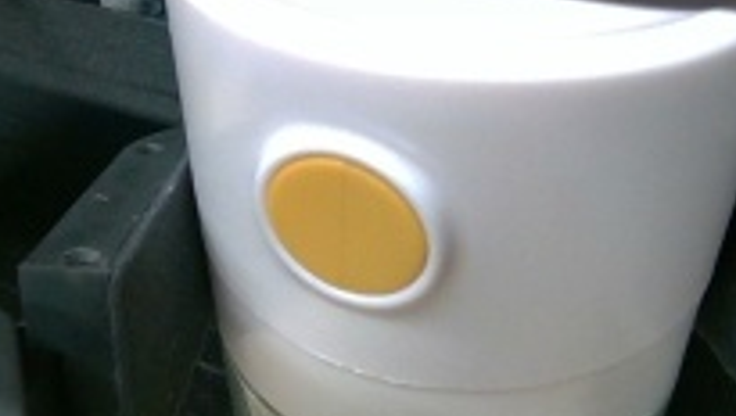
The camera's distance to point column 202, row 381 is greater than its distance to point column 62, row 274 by 12 centimetres.
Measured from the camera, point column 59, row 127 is 27 centimetres away.
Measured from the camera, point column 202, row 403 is 19 centimetres away.
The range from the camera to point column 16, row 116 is 28 centimetres.
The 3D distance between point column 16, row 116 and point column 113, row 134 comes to 4 centimetres.
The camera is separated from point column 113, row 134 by 27 centimetres.
